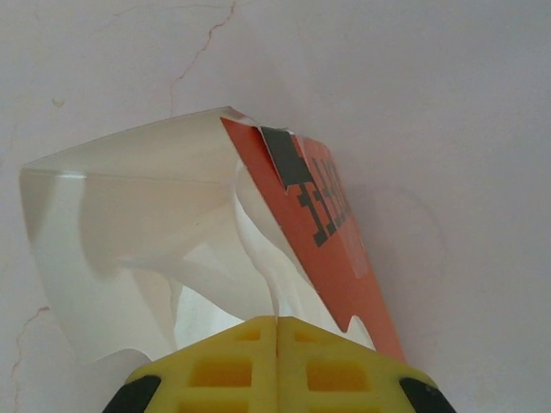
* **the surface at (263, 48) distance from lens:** 200 mm
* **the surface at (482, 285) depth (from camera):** 181 mm
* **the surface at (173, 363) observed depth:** 68 mm
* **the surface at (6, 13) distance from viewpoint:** 228 mm
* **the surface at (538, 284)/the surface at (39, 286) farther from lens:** the surface at (39, 286)
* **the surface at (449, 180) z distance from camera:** 184 mm
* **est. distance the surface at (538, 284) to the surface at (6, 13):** 331 mm
